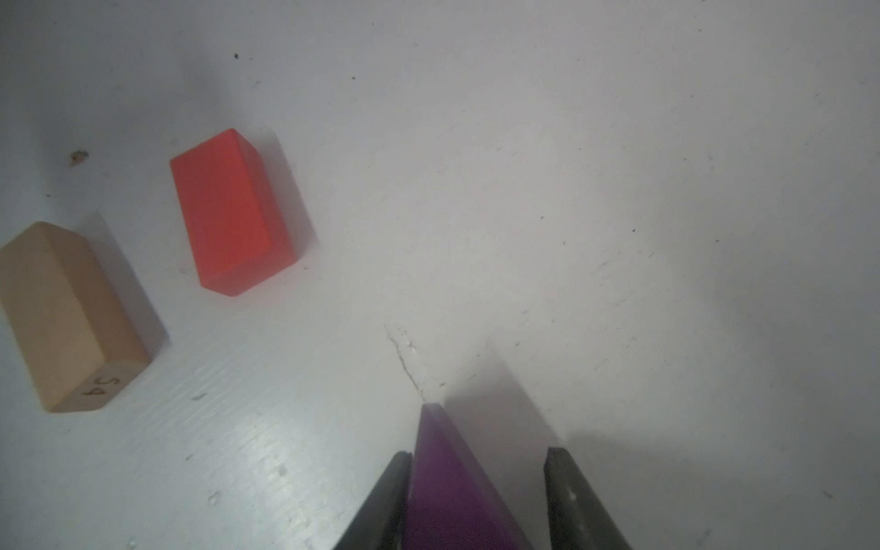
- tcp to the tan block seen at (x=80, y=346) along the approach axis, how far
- Roughly 2.1cm
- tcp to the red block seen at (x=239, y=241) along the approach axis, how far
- Roughly 4.2cm
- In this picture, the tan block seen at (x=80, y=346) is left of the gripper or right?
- Left
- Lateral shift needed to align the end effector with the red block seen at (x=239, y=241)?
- Left 7.9cm
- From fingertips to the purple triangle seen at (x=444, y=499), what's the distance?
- Roughly 2.0cm
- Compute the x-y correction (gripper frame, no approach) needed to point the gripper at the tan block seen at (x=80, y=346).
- Left 12.9cm; up 2.2cm
